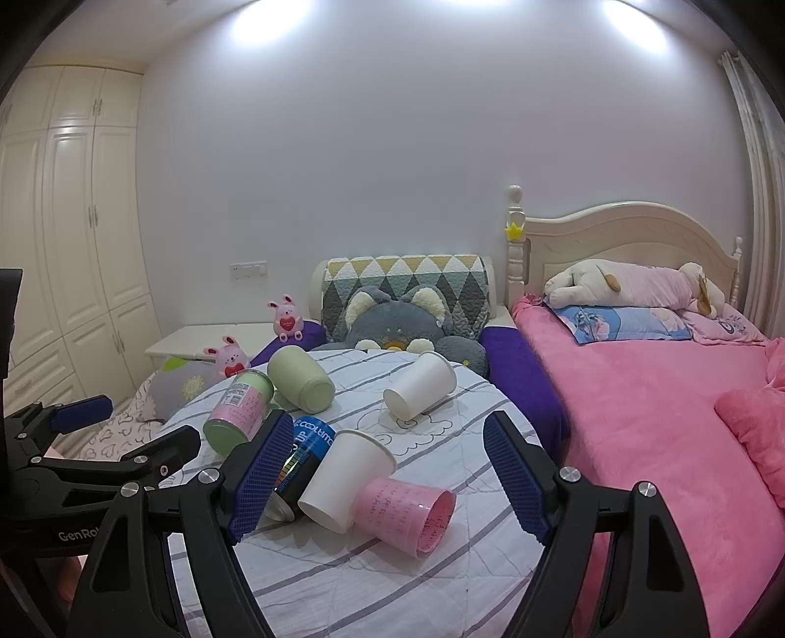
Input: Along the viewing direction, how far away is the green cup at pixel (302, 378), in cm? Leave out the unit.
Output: 41.4
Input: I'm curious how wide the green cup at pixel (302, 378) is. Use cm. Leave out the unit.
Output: 7.2
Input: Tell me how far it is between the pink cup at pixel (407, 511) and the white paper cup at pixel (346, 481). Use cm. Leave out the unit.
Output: 6.4
